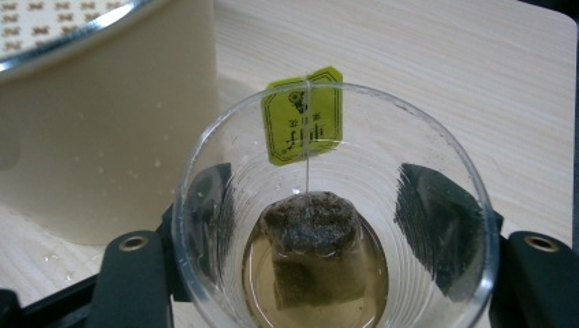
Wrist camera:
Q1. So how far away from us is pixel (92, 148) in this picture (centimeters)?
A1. 11.0 cm

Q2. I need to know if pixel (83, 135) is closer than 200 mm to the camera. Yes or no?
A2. yes

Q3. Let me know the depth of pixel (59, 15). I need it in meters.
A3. 0.132 m

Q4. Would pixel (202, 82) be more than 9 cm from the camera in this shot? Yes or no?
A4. yes

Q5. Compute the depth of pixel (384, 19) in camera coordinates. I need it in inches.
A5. 13.8 in

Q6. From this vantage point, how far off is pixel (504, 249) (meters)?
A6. 0.066 m

